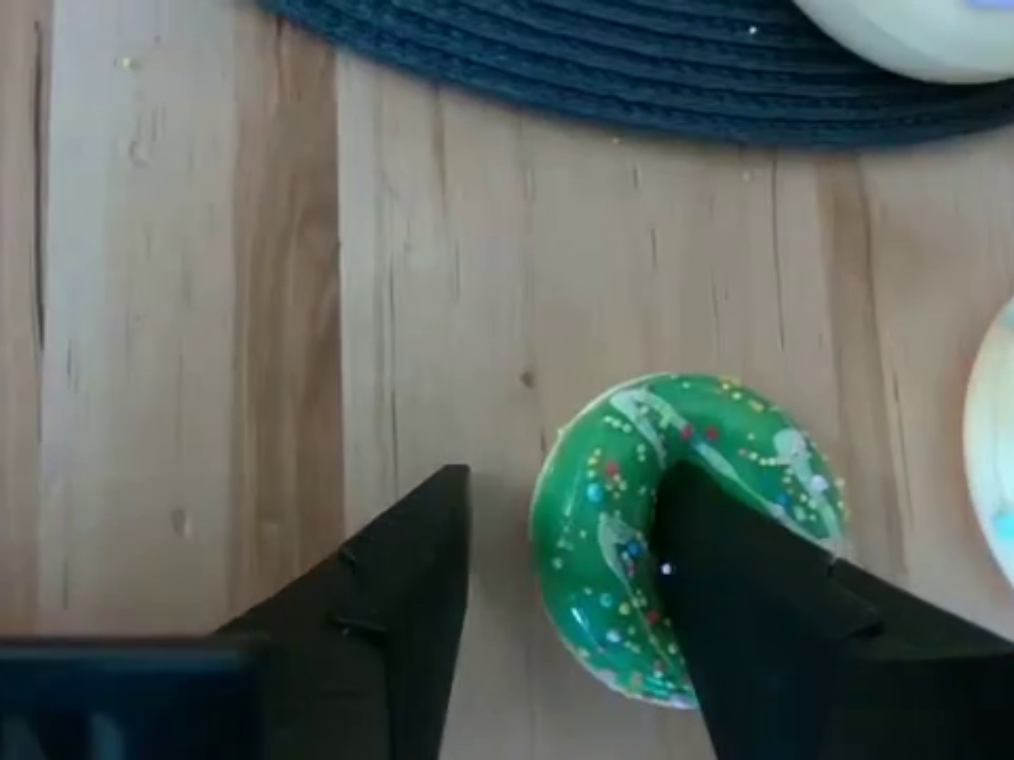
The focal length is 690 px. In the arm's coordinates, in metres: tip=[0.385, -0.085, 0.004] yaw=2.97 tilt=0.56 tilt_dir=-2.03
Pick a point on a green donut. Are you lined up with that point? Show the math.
Green donut: pixel (664, 421)
Spot straight below the gripper: (575, 505)
Error right in the picture ~ 0.011 m
Error up in the picture ~ 0.012 m
Picture right, in the arm's axes = (cos(yaw), sin(yaw)) = (cos(2.97), sin(2.97)) = (-0.985, 0.171)
Picture up, in the arm's axes = (-sin(yaw), cos(yaw)) = (-0.171, -0.985)
Move = error right * picture right + error up * picture up = 0.011 * (-0.985, 0.171) + 0.012 * (-0.171, -0.985) = (-0.013, -0.010) m
Goal = tip + move = (0.385, -0.085) + (-0.013, -0.010) = (0.372, -0.095) m
Distance to move = sqrt((-0.013)**2 + (-0.010)**2) = 0.016 m
Lined up (within 0.02 m)? 0.016 < 0.02, so yes
